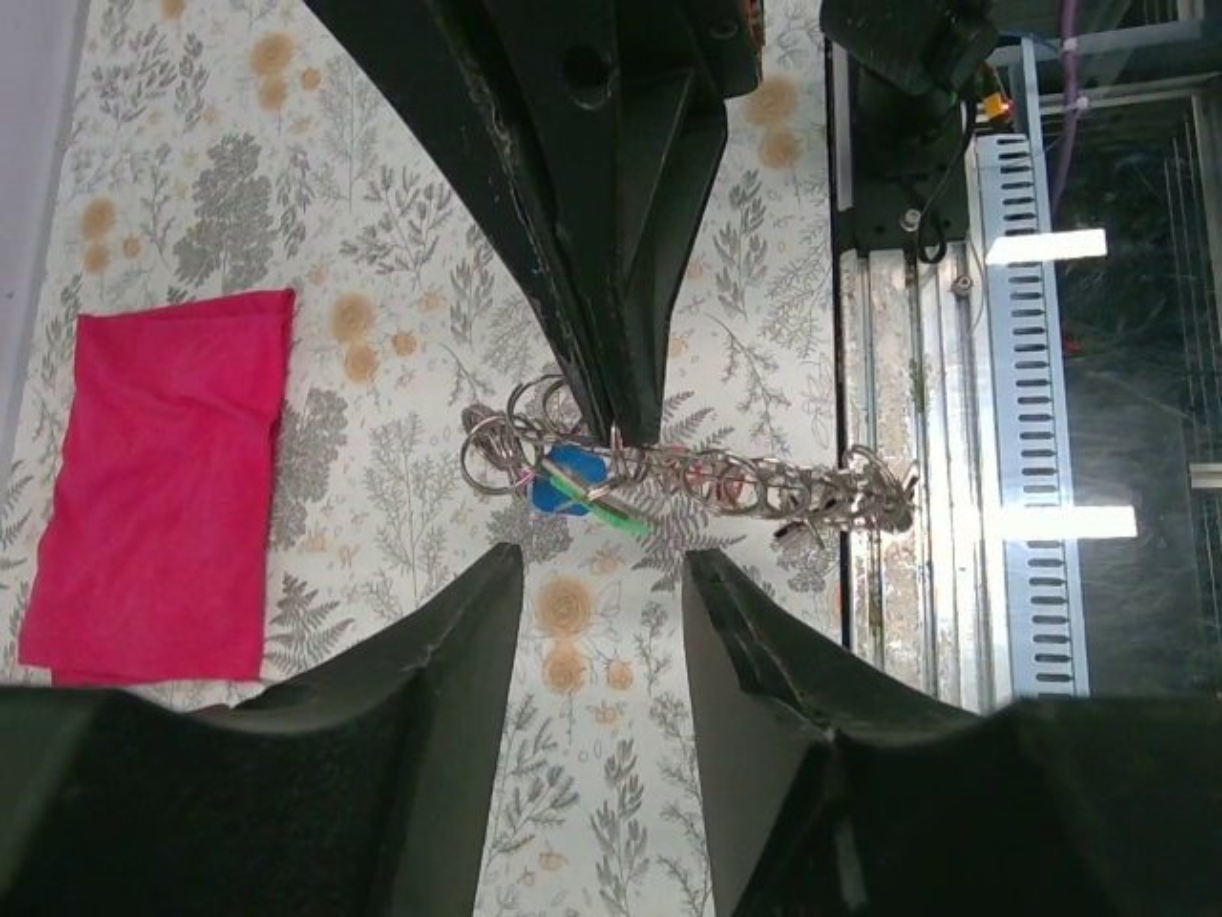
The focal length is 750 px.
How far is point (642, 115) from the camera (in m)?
0.15
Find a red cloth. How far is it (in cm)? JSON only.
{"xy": [155, 543], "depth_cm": 57.3}
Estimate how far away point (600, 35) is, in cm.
11.1
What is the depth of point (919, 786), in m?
0.05
